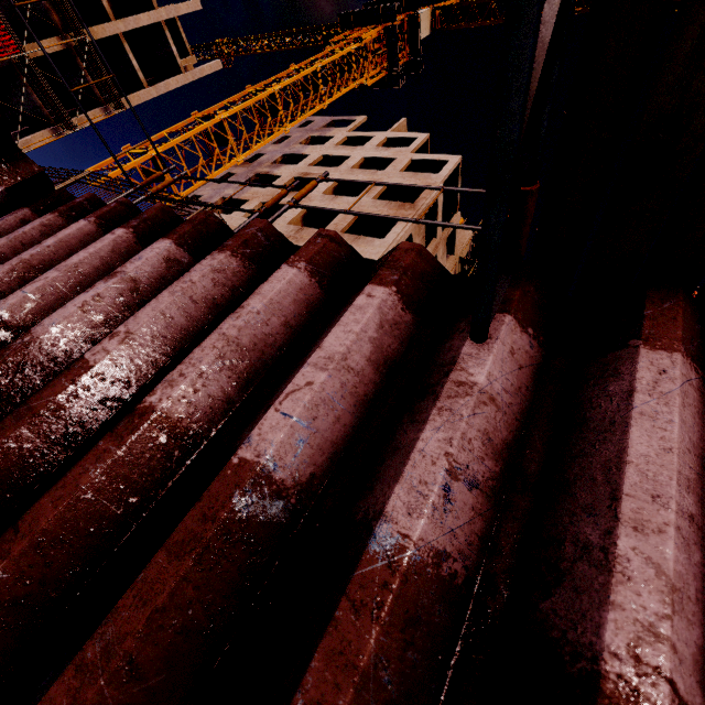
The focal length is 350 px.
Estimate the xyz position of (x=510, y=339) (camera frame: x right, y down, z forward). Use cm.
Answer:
(57, -5, 127)

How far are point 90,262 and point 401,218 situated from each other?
2102 mm

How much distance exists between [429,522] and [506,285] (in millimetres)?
963

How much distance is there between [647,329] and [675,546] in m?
0.68

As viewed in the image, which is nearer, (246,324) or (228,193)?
(246,324)

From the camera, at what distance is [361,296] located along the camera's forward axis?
1520 millimetres

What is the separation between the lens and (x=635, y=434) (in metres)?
0.95

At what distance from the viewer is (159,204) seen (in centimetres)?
261

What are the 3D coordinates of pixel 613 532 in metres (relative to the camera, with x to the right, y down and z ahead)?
(0.61, 0.42, 0.82)

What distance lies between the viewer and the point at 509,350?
1.25 meters

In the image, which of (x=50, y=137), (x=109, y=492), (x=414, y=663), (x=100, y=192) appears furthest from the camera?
(x=50, y=137)

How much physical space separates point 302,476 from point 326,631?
0.42 meters

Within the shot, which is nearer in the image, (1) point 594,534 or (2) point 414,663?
(2) point 414,663

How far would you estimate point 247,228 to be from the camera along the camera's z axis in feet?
6.95

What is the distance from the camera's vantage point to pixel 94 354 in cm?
157

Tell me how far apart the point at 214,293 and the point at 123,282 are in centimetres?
58

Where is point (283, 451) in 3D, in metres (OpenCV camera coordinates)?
(-0.22, 0.31, 1.12)

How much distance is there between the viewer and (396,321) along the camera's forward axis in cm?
149

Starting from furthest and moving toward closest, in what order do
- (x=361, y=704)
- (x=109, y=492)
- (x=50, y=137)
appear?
(x=50, y=137), (x=109, y=492), (x=361, y=704)

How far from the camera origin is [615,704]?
642 mm

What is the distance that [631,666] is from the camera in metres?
0.67

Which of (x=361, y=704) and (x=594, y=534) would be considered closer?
(x=361, y=704)

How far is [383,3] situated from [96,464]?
45.4 meters
